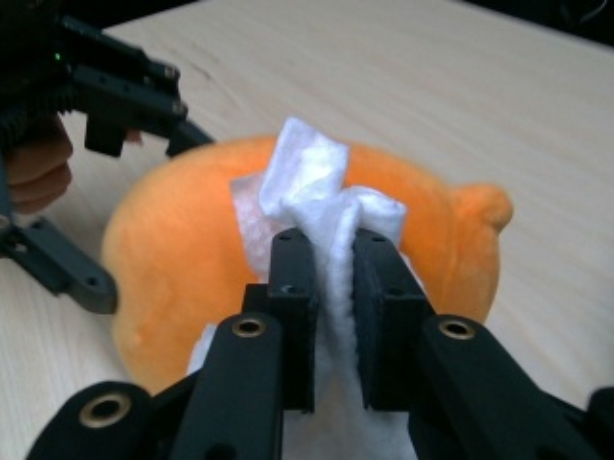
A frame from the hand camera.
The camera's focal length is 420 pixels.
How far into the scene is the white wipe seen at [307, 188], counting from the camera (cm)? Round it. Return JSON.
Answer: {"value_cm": 12}
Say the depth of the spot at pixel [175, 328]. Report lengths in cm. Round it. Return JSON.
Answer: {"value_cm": 12}
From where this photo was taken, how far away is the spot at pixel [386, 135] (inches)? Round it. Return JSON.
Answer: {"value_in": 13}
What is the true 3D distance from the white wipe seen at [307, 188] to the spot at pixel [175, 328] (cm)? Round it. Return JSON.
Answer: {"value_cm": 6}
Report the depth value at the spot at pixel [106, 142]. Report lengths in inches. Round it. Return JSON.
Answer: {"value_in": 8}
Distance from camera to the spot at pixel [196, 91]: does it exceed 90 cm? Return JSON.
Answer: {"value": false}
